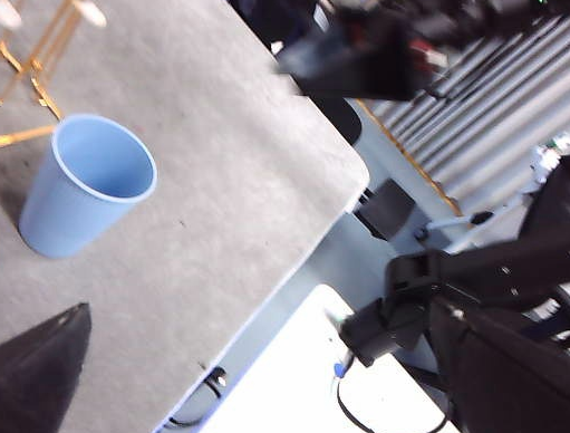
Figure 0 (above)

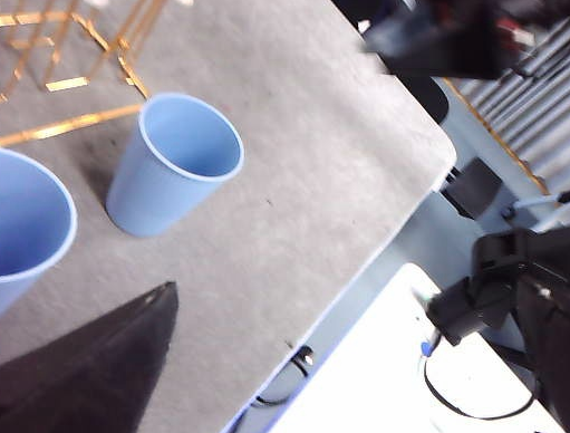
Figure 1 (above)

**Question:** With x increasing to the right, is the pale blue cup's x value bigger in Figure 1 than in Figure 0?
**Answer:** yes

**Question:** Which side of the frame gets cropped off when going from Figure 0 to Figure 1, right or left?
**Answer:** right

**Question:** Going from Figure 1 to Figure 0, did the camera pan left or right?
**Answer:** right

